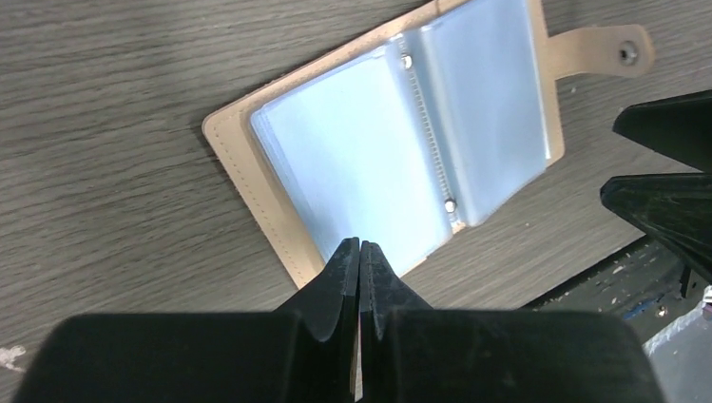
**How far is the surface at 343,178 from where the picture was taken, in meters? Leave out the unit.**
0.156

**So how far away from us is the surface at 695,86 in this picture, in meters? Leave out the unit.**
0.276

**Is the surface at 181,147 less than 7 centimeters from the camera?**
no

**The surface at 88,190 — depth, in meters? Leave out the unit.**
0.129

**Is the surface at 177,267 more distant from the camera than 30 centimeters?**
no

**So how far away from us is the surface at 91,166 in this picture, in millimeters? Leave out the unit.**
127

